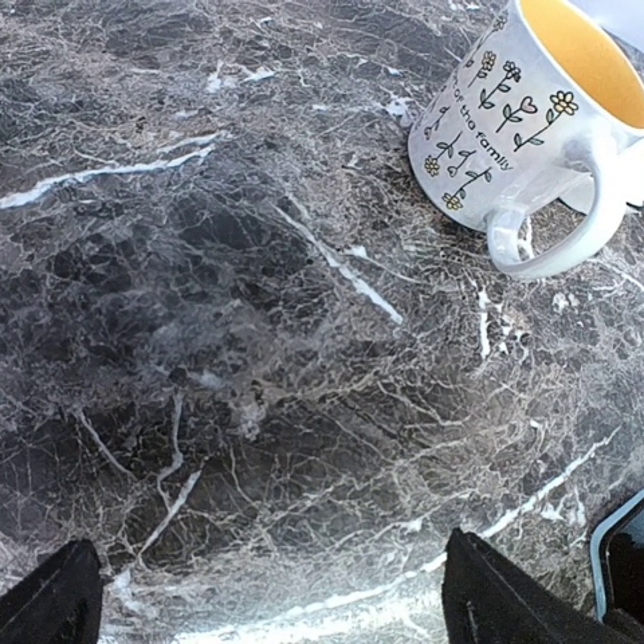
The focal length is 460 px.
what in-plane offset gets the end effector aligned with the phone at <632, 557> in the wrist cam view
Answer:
23.0 cm right / 12.8 cm down
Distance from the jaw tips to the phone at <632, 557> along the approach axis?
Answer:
~6.0 cm
